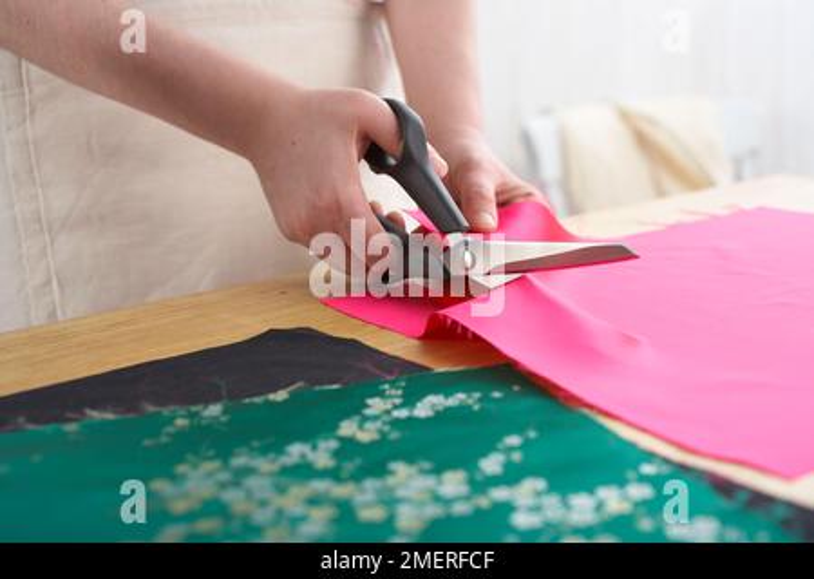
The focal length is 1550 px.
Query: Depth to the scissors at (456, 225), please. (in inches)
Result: 37.1 in
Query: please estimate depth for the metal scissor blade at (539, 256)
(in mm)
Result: 951 mm
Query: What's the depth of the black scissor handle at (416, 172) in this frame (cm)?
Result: 94.2 cm
